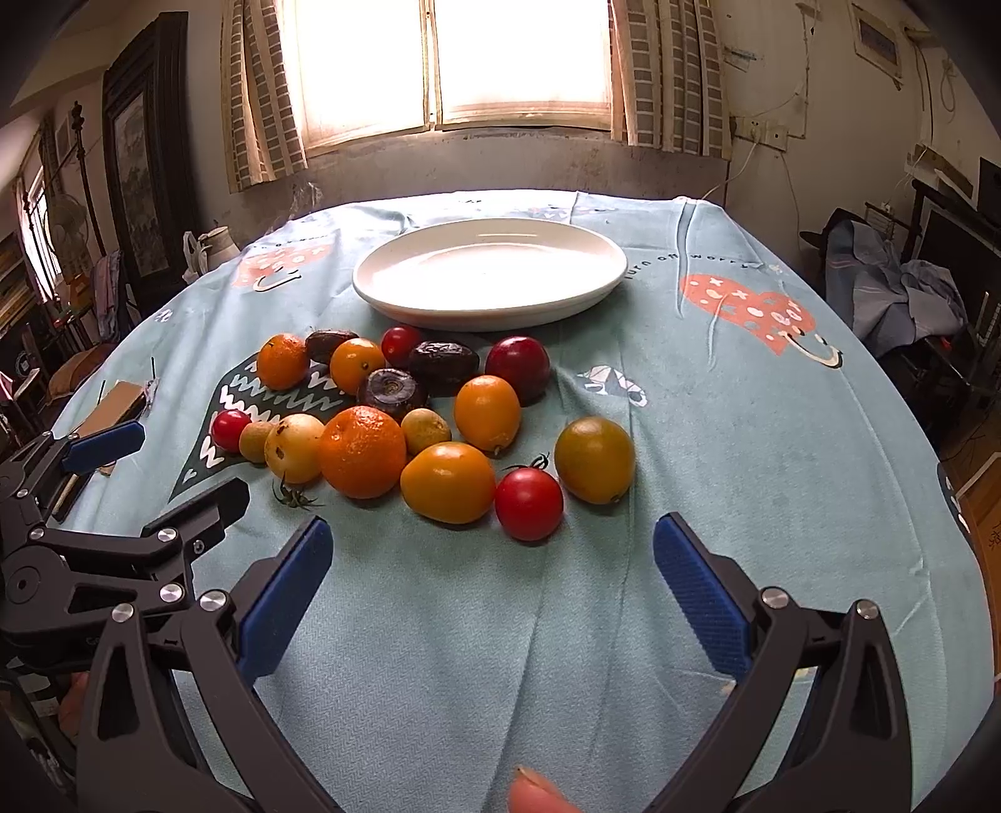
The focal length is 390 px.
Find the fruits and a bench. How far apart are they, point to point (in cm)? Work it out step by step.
Fruits: at (448, 482), depth ≈ 15.9 cm
Bench: at (782, 451), depth ≈ 17.4 cm
Difference in the image plane ≈ 18.4 cm
Depth difference = 17.4 - 15.9 = 1.5 cm
Distance = sqrt(difference in the image plane^2 + depth difference^2) = sqrt(18.4^2 + 1.5^2) = 18.5 cm
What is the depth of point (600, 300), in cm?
28.8
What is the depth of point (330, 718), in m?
0.100
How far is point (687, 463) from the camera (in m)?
0.179
